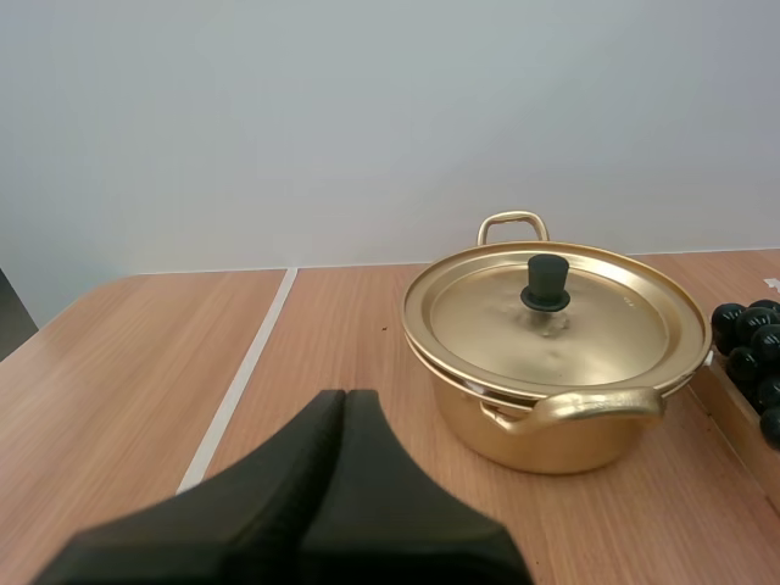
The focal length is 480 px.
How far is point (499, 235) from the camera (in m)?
0.48
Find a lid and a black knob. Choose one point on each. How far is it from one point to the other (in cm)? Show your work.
Lid: at (529, 319), depth ≈ 26.3 cm
Black knob: at (545, 295), depth ≈ 26.7 cm
Difference across the image ≈ 1.7 cm
Depth difference = 26.7 − 26.3 = 0.4 cm
Distance = √(difference across the image² + depth difference²) = √(1.7² + 0.4²) = 1.7 cm
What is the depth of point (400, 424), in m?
0.30
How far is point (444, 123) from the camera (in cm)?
42.6
